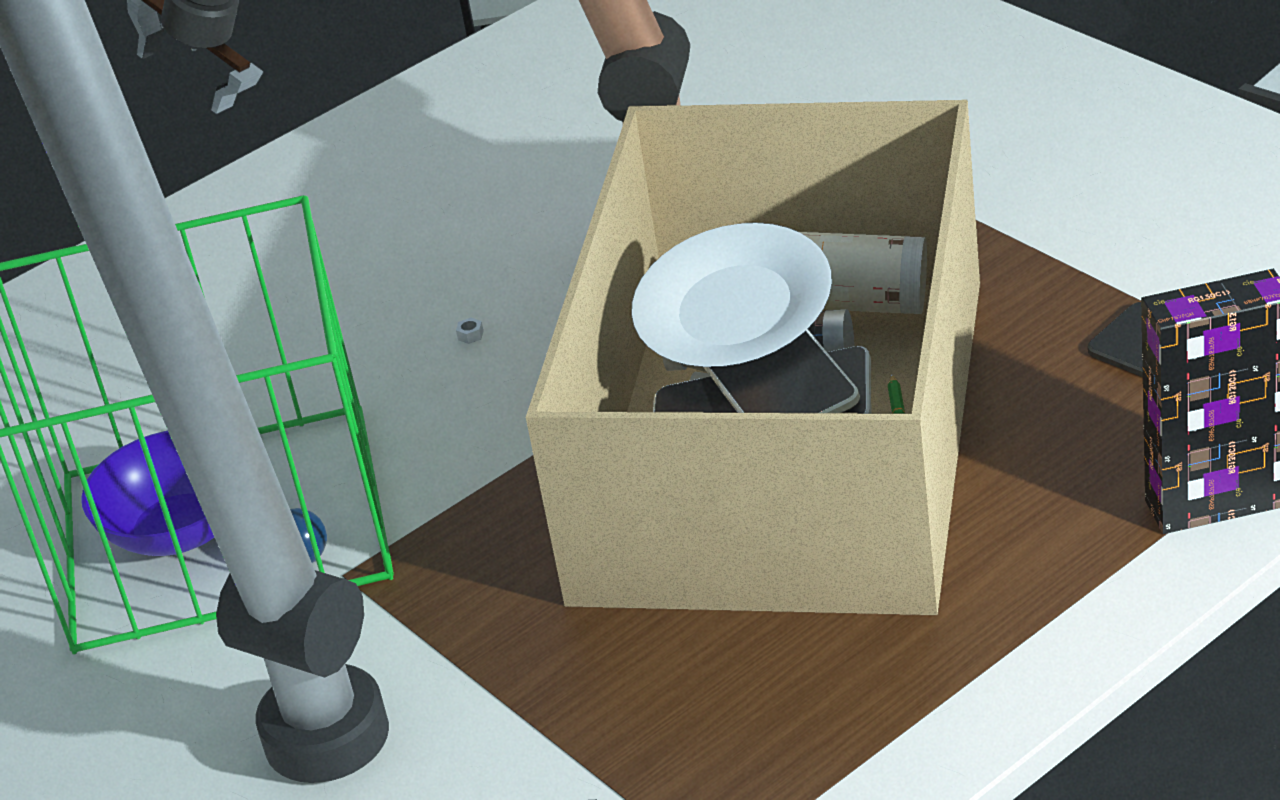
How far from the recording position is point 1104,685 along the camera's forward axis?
5.494 ft

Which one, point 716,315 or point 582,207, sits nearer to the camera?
point 716,315

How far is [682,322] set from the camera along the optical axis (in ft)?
6.077

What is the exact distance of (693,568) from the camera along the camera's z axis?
175.8cm

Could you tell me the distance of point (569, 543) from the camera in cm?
176.4

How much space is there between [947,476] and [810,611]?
14.0 centimetres

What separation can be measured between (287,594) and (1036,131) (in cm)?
87.8

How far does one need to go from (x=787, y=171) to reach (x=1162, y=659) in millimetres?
510

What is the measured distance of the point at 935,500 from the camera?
1731 millimetres

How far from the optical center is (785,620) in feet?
5.779

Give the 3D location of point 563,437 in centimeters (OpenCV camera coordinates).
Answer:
(-5.1, 2.5, 170.4)

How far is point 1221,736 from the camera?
2479 mm

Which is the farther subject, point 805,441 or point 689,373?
point 689,373

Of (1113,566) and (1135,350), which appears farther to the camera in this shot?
(1135,350)

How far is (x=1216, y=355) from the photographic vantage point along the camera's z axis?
1.690 metres

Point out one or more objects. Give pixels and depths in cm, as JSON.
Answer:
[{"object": "plate", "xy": [731, 294], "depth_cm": 186.0}, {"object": "box", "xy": [1212, 400], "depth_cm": 171.3}]

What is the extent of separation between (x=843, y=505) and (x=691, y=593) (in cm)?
13.9

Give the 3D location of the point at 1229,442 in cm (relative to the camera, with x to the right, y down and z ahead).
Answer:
(39.7, 2.9, 173.7)
